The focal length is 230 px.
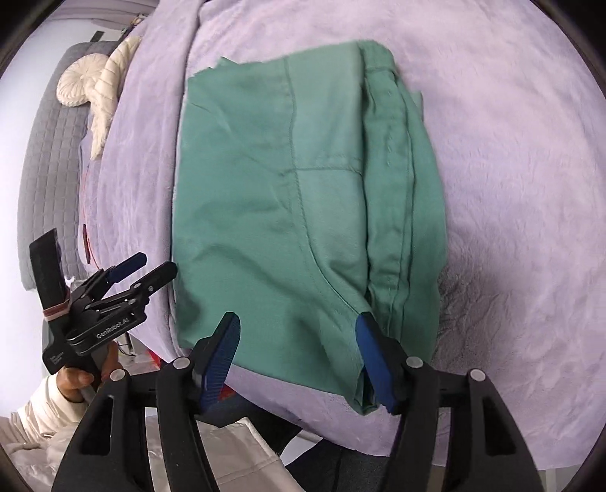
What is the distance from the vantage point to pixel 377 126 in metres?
0.118

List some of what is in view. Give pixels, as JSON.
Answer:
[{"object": "grey quilted headboard", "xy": [49, 159]}]

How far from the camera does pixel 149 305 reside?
1.150ft

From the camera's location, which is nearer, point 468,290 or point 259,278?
point 468,290

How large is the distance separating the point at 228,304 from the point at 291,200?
105 millimetres

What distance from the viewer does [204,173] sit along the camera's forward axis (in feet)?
0.647

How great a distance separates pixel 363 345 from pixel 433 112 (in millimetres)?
171

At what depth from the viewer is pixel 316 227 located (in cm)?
13.6

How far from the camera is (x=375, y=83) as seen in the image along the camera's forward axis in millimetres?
115

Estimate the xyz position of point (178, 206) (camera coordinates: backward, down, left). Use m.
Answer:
(-0.229, -0.058, 0.130)

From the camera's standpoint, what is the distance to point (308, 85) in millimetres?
136

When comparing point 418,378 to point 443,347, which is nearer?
point 418,378

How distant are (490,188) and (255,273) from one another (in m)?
0.184

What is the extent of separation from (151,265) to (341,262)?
1.122 ft

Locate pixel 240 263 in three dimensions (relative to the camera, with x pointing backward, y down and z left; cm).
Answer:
(-17.9, 0.4, 4.5)

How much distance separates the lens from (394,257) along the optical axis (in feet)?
0.409

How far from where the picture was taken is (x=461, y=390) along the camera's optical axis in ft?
0.183

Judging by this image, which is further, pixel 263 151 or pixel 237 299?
pixel 237 299
